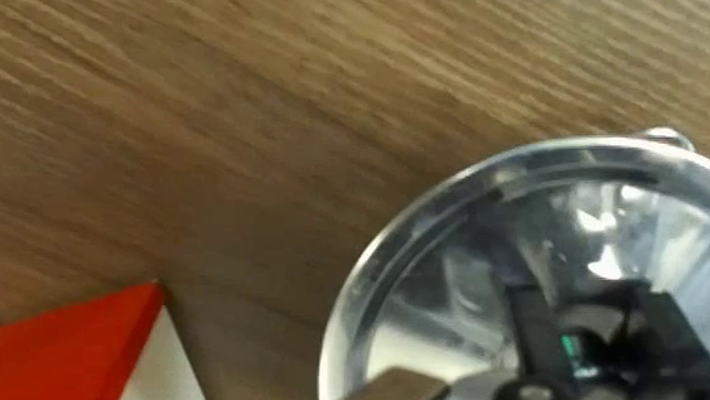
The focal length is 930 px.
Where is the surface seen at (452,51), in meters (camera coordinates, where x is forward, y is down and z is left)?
(0.246, -0.039, -0.026)

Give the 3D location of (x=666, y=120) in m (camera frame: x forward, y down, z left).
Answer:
(0.251, -0.022, -0.086)

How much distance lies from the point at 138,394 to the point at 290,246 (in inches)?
2.43

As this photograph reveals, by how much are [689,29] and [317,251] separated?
0.119 metres

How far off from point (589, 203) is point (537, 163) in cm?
1.4

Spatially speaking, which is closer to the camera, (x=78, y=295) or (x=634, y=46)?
(x=634, y=46)

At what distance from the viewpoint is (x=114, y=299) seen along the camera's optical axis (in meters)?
0.266

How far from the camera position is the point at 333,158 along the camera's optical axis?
25.7 cm

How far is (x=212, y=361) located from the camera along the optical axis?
28.0cm

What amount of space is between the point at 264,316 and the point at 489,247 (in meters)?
0.102

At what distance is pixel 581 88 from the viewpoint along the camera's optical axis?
0.815 feet

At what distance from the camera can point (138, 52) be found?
0.815 feet

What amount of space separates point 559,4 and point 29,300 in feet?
0.557

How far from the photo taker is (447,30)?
0.801ft

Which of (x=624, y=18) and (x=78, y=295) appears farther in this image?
(x=78, y=295)

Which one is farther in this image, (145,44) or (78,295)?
(78,295)

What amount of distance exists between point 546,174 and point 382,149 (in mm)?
76

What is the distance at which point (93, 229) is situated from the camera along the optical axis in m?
0.266

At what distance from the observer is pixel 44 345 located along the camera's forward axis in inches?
9.74

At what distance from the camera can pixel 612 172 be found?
7.30 inches

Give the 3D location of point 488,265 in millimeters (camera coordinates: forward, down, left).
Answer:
(192, 14, -28)
